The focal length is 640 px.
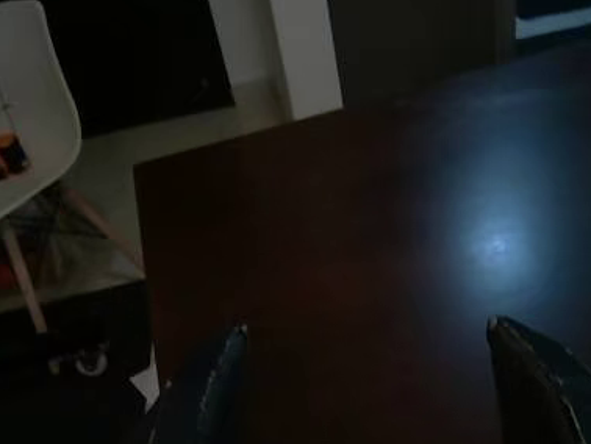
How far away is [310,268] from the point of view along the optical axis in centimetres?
45.6

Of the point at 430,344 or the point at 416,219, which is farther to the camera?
the point at 416,219

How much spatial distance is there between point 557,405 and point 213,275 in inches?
15.98

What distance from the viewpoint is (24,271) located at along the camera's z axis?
129.3cm

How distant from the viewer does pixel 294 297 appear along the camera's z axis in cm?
43.4

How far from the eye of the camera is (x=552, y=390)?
0.268 ft

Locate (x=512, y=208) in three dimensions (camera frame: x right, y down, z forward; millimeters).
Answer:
(159, -10, 463)

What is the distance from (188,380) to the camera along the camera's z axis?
90mm

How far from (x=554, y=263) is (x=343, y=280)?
0.139m

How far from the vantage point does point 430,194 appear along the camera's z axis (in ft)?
1.647

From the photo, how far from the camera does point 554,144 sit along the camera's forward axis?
1.711 feet

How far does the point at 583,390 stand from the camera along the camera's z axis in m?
0.082

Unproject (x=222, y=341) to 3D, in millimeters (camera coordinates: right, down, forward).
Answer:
(-12, 20, 103)

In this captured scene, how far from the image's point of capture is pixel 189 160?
0.646m

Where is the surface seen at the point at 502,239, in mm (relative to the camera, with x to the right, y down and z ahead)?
(144, 12, 436)

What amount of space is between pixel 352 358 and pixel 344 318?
0.123ft

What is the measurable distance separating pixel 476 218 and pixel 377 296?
105 mm

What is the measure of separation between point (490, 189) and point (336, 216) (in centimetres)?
12.0

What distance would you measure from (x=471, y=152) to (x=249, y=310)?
0.242 metres
